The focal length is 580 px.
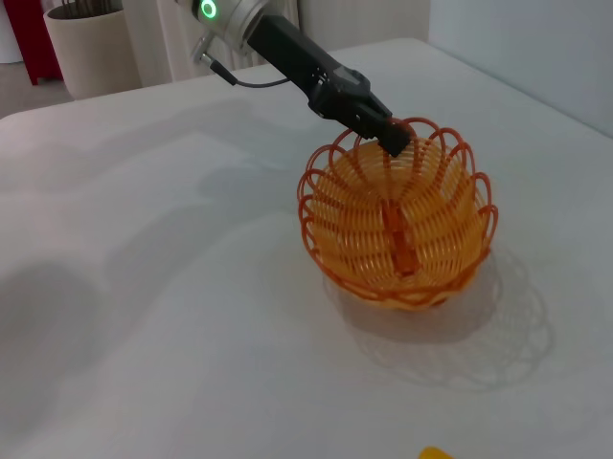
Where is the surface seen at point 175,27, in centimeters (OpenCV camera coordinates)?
(-30.5, -45.7, 131.2)

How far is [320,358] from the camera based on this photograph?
0.360m

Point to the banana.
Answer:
(436,454)

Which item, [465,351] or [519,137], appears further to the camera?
[519,137]

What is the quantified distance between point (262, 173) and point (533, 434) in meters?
0.343

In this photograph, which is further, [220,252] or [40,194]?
[40,194]

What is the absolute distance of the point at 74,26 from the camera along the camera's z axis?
6.144 feet

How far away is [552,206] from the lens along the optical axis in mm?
475

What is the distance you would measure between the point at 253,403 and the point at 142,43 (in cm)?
131.2

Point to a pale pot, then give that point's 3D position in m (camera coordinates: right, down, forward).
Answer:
(92, 42), at (-0.713, -0.612, 1.905)

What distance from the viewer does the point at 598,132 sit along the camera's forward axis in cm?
57.2

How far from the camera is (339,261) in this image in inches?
16.04

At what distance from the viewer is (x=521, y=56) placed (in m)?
0.653

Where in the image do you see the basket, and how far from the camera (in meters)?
(397, 225), 0.431 meters

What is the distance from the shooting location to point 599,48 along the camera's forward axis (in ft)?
1.802

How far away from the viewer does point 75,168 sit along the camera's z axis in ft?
1.964

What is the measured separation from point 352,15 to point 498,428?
1.034m

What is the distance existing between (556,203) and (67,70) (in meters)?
1.900

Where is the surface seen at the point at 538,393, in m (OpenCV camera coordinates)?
(0.126, 0.091, 0.326)

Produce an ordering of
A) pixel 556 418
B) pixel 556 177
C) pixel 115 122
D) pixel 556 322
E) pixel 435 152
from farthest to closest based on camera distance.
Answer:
1. pixel 115 122
2. pixel 556 177
3. pixel 435 152
4. pixel 556 322
5. pixel 556 418
